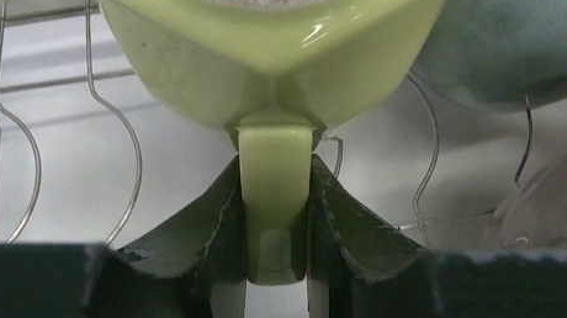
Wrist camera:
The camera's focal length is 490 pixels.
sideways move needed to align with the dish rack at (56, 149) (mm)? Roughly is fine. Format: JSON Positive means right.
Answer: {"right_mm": -109}
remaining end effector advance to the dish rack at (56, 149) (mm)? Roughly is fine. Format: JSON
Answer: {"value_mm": 50}
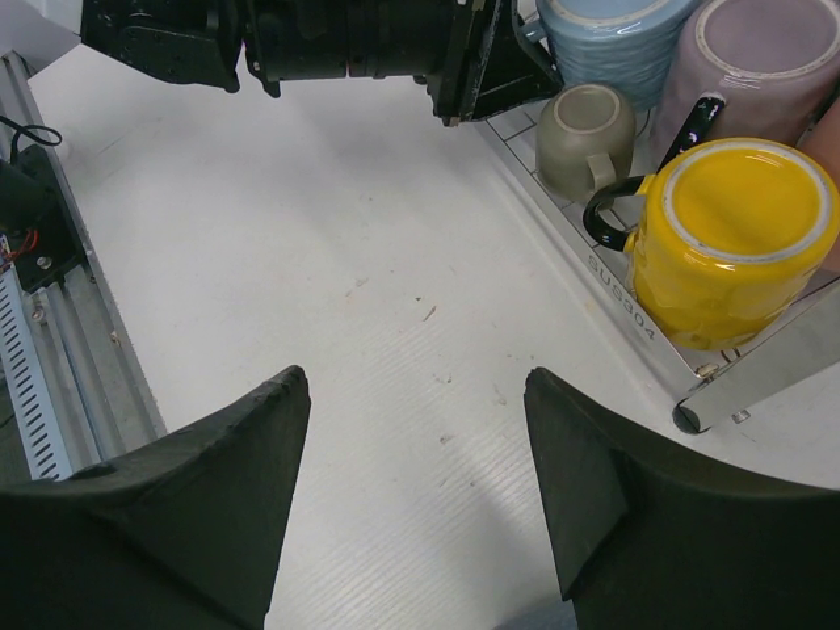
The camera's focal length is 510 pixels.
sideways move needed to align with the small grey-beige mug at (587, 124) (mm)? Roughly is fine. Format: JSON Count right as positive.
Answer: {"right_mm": 103}
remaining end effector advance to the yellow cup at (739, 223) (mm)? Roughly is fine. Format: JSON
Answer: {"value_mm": 99}
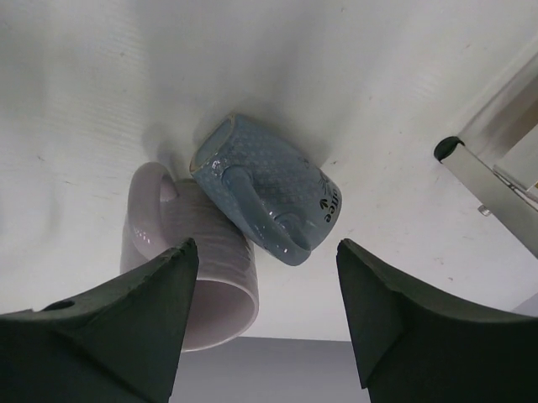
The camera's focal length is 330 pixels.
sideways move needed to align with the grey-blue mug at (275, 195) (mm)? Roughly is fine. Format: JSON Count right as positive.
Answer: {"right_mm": 4}
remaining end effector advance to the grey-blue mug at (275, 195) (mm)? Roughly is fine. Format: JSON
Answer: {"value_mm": 43}
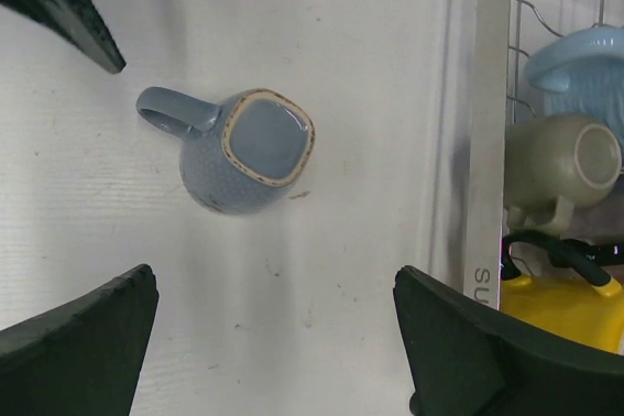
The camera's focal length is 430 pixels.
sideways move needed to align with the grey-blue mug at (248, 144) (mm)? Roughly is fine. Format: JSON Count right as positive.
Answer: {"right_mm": -14}
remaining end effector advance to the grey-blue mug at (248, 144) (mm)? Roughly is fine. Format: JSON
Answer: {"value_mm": 73}
